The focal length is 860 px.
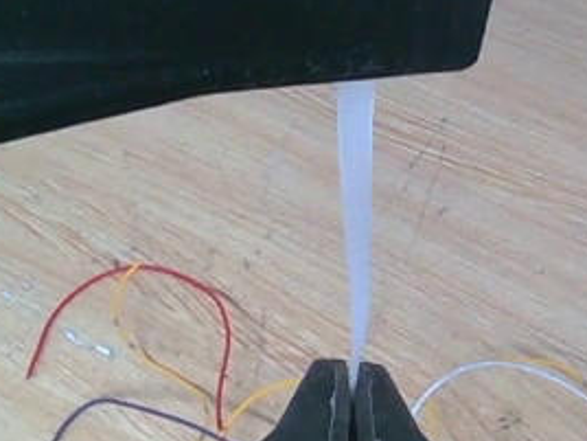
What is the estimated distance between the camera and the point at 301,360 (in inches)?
14.74

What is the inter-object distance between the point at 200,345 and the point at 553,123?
0.655 ft

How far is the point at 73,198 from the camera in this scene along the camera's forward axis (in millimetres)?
422

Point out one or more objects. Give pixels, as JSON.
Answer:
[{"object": "zip tie", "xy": [355, 218]}]

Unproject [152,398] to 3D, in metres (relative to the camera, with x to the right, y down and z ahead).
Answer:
(-0.060, 0.077, 0.373)

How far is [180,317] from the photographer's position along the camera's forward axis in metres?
0.389

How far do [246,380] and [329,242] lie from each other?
0.074 metres

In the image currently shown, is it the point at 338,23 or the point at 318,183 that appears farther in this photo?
the point at 318,183

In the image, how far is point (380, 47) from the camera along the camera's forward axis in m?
0.088

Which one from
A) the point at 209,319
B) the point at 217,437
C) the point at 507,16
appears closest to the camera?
the point at 217,437

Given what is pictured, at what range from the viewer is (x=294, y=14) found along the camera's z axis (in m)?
0.084

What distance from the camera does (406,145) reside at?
16.50 inches

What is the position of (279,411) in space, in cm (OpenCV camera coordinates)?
(-0.6, 8.1, 36.5)

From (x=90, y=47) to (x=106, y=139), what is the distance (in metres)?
0.361

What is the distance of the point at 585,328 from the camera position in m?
0.368

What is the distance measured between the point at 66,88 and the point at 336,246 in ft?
1.044

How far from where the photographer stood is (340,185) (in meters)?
0.409
